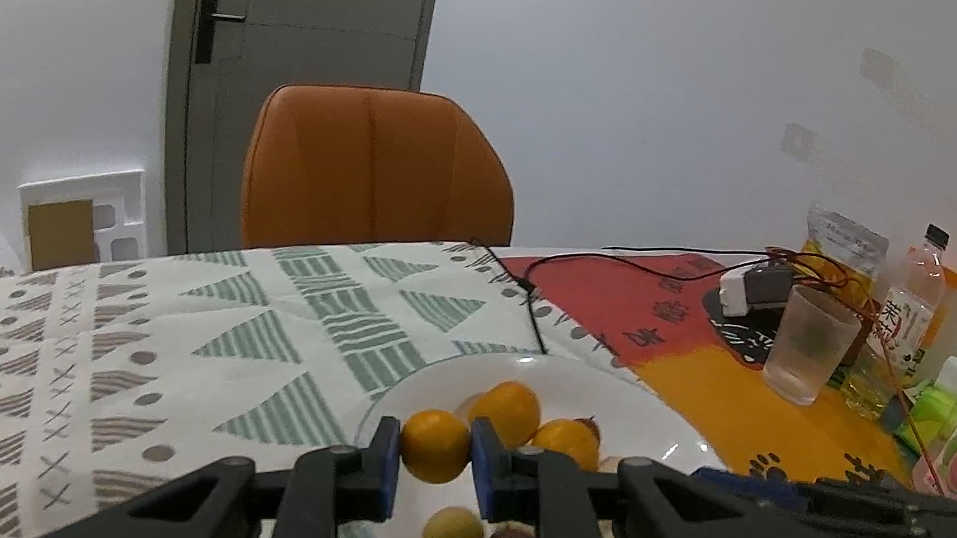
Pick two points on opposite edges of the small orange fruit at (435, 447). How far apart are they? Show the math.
True size ≈ 2.1 cm
Endpoints: (435, 410), (435, 483)
Apparent size = 483 - 410 = 73 px
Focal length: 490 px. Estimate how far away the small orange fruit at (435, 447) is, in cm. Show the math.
Depth = focal length * true size / apparent size = 490 * 2.1 / 73 = 14.1 cm
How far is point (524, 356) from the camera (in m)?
0.311
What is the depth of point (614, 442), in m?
0.285
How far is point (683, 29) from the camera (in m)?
0.756
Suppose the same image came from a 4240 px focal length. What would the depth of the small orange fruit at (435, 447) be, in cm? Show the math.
Depth = focal length * true size / apparent size = 4240 * 2.1 / 73 = 122.0 cm
